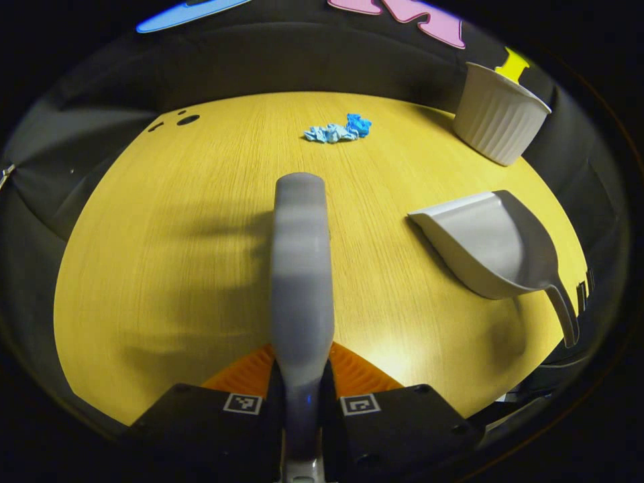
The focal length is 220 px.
Find the depth of the spot at <384, 289>. I need it in millimetres.

Approx. 174mm

Find the depth of the spot at <331, 400>. I need it in millimetres.

Approx. 70mm

Find the depth of the spot at <208, 331>. I need it in millimetres.

Approx. 137mm

Find the depth of the spot at <312, 210>. I need it in millimetres.

Approx. 128mm

Find the depth of the spot at <196, 104>. I need it in millimetres.

Approx. 367mm

Find the depth of the spot at <154, 147>. I need it in millimetres.

Approx. 266mm

